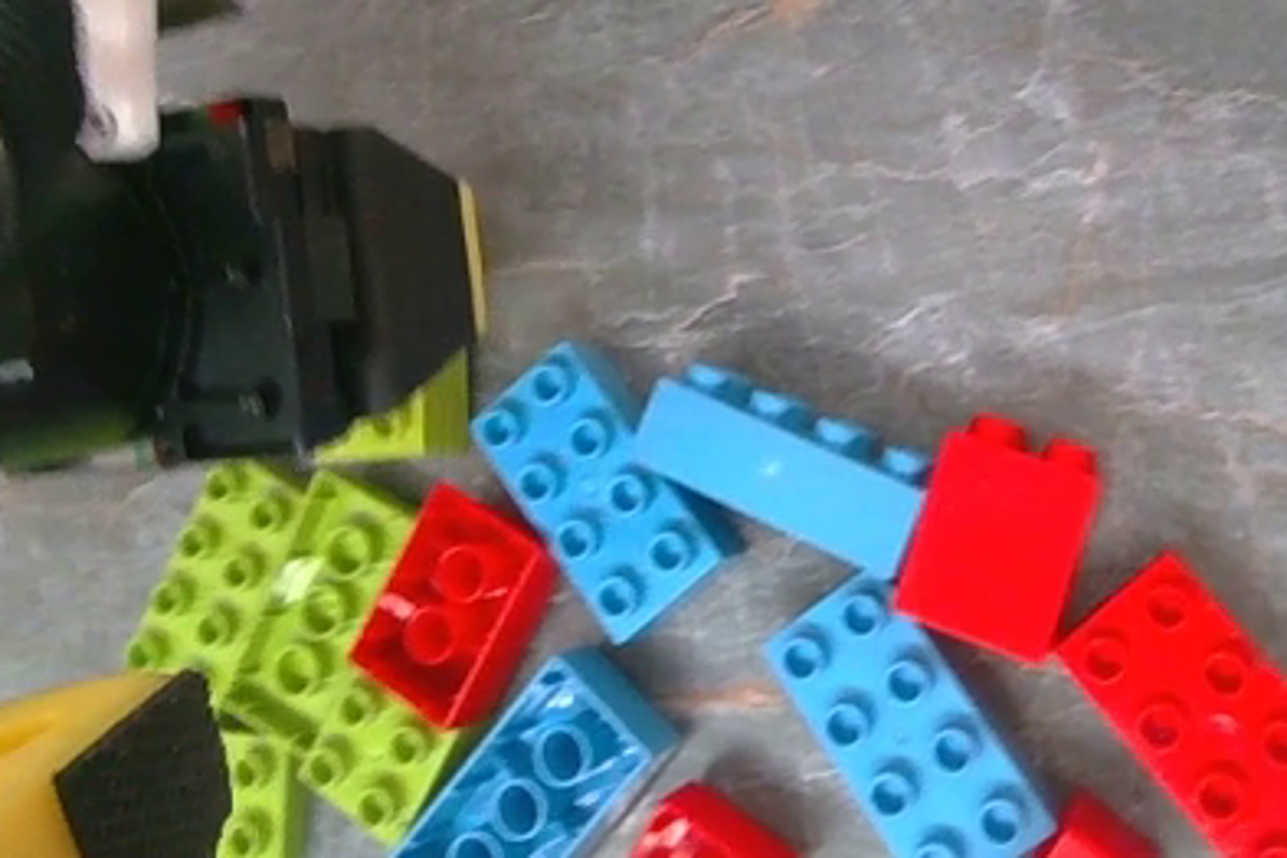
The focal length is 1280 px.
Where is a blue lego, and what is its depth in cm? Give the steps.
Location: (925, 761)
Edge pixels: (846, 780), (968, 697)
Size in the image = sqrt((968 - 846)^2 + (780 - 697)^2) = 148 px
Real size: about 3.1 cm
Depth = focal length * real size / size in the image = 1280 * 3.1 / 148 = 26.8 cm
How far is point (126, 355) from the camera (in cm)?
21.4
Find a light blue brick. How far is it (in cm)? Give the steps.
Location: (633, 541)
Edge pixels: (518, 380), (682, 597)
Size in the image = sqrt((682 - 518)^2 + (597 - 380)^2) = 272 px
Real size: about 6.3 cm
Depth = focal length * real size / size in the image = 1280 * 6.3 / 272 = 29.6 cm
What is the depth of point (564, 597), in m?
0.310
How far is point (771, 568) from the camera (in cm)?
29.7
